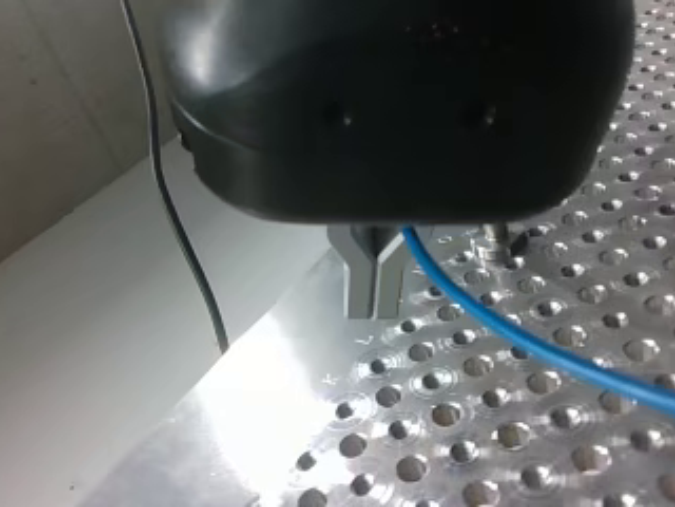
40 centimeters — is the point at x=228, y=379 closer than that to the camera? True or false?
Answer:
true
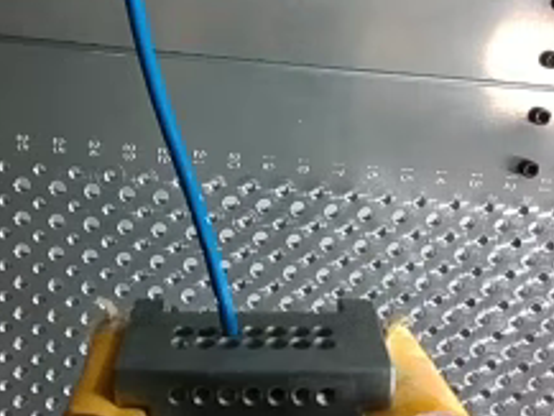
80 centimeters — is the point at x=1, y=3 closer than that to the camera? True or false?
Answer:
true
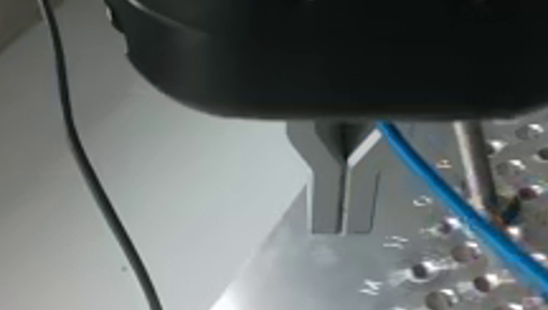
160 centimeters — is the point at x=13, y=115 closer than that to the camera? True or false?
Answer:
false
